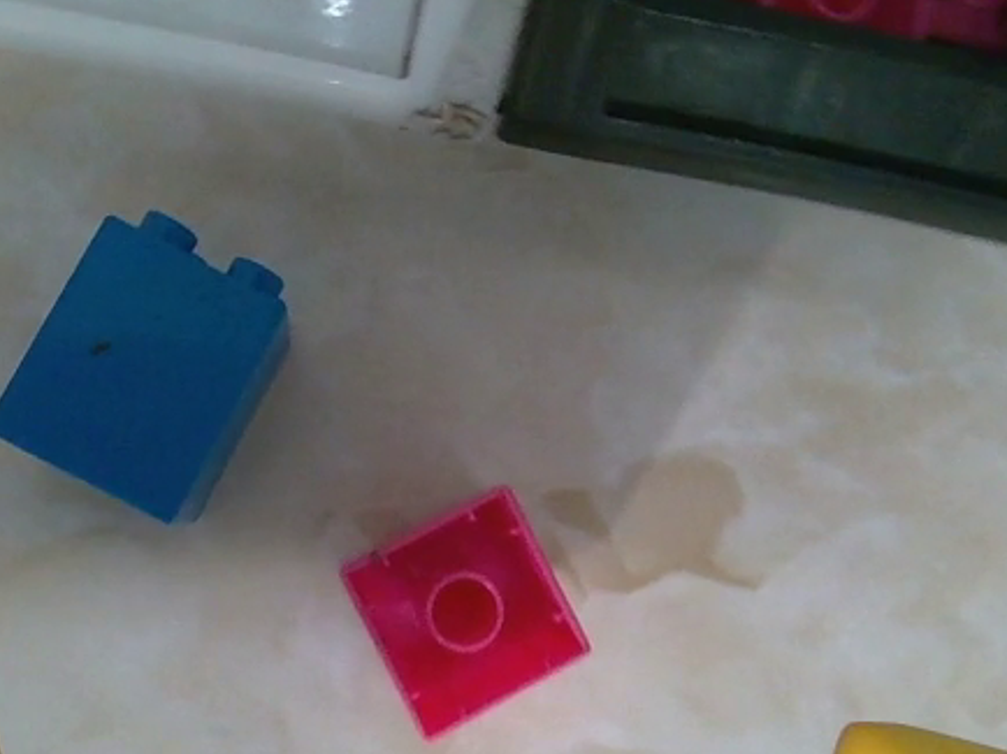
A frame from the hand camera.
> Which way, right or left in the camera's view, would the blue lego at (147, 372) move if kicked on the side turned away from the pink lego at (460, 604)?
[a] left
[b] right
b
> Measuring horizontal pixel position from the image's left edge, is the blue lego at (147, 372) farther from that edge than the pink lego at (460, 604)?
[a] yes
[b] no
b
